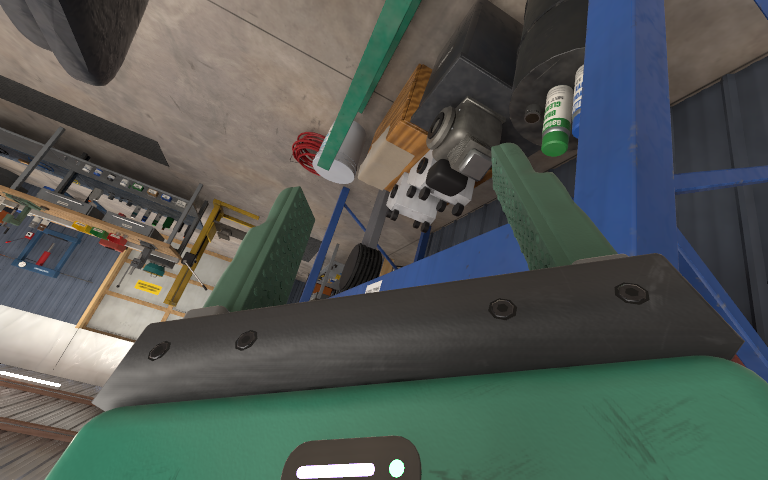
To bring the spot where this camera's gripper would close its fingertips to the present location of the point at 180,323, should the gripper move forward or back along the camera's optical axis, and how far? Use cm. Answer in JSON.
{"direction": "back", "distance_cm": 7.5}

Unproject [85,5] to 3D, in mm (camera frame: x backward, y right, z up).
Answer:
(-653, -591, 464)

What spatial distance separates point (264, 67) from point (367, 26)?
81.3 cm

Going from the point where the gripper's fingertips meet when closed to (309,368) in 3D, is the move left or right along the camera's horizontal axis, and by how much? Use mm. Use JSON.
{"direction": "left", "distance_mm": 19}

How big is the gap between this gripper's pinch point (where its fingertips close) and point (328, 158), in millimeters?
1884

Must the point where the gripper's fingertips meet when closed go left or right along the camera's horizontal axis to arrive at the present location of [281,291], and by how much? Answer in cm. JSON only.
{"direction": "left", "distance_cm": 4.2}

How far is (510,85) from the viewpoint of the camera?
1.273 m

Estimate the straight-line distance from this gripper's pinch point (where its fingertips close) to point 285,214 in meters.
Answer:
0.050

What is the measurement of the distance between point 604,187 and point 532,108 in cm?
70.2

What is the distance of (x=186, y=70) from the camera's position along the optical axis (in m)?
2.338

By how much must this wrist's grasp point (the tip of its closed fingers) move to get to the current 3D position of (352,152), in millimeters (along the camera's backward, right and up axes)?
(-2118, -222, 577)

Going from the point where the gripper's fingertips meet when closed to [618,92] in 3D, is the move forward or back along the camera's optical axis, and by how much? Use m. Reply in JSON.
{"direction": "forward", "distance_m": 0.270}

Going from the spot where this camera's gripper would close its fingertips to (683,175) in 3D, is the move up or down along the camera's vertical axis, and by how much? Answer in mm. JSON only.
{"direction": "up", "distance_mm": 62}

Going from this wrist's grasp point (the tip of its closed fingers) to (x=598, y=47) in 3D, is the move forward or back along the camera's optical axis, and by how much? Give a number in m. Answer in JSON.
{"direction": "forward", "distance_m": 0.341}

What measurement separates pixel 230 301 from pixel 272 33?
2.196 m

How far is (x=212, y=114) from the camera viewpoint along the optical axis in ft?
9.014

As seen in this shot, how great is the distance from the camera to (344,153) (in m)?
2.223

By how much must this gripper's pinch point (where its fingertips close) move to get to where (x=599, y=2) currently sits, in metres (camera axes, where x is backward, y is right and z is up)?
(-0.383, 0.343, 0.359)

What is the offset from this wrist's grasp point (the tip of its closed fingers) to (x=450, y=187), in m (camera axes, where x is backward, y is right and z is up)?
(-1.294, 0.286, 0.205)

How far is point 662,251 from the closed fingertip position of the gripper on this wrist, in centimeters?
34.0
